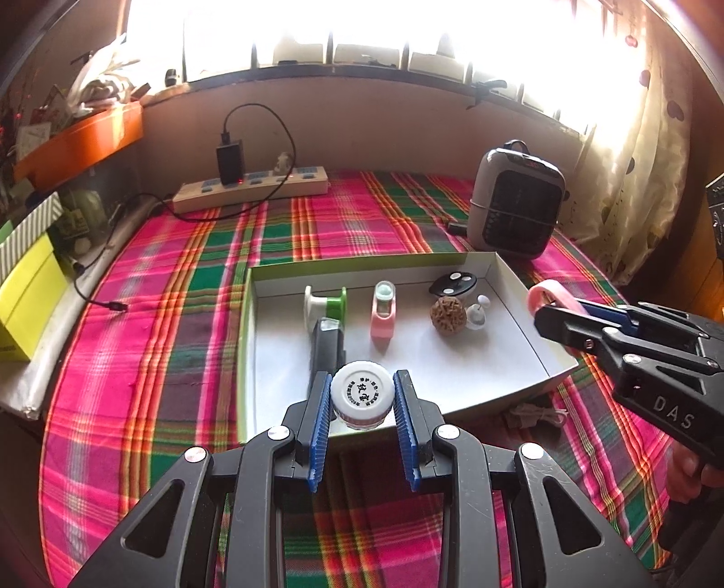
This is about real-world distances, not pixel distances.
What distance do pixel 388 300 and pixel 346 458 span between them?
0.396 feet

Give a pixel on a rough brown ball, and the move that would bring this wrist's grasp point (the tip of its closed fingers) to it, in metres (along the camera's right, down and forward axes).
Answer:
(447, 315), offset (0.068, -0.028, 0.081)

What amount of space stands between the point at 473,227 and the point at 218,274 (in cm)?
29.3

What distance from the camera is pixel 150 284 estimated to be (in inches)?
9.50

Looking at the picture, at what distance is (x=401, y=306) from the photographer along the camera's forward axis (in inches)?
9.63

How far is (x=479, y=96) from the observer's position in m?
0.409

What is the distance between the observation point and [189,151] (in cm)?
39.2

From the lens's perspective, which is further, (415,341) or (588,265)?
(588,265)

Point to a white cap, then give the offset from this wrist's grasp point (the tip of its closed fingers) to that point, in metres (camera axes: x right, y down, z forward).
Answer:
(361,391), offset (0.000, -0.001, -0.023)

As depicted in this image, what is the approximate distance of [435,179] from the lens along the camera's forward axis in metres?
0.518

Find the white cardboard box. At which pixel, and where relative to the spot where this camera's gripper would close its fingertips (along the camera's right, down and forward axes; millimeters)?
(515, 294), offset (149, -47, 109)

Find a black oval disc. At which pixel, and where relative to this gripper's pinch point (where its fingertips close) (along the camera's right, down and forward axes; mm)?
(452, 284), offset (84, -56, 117)

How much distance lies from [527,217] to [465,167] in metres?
0.328

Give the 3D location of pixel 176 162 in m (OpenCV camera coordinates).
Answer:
(-0.354, -0.280, 0.395)

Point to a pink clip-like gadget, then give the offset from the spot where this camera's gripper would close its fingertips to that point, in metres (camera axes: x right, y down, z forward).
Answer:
(384, 312), offset (0.018, -0.031, 0.085)

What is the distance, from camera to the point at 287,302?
0.237 meters

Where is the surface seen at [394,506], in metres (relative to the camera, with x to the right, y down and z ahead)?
(0.020, 0.116, 0.133)

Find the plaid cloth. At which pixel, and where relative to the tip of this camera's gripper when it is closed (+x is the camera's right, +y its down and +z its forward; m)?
(190, 290), offset (-0.170, -0.052, 0.111)

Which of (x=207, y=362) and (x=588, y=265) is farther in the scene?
(x=588, y=265)

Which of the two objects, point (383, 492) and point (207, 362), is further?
point (207, 362)

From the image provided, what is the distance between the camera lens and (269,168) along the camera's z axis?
46.1 centimetres

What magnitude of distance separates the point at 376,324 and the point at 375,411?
0.108m

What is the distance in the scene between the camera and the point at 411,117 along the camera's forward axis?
44.3 centimetres
